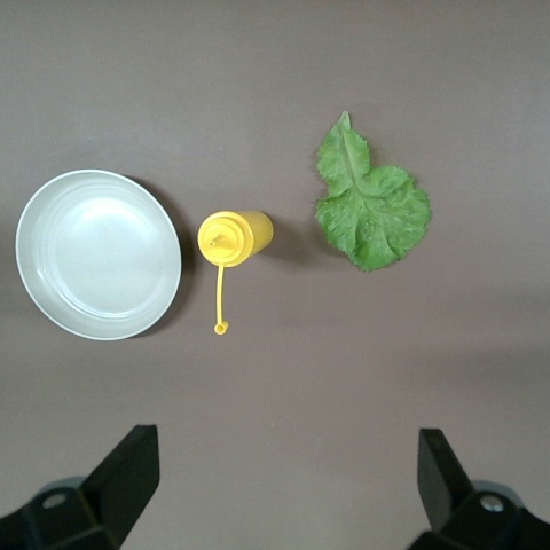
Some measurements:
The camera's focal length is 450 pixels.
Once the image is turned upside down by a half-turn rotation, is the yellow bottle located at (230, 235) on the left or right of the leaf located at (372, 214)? Right.
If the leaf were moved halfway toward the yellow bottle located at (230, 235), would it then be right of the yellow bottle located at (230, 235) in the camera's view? Yes.
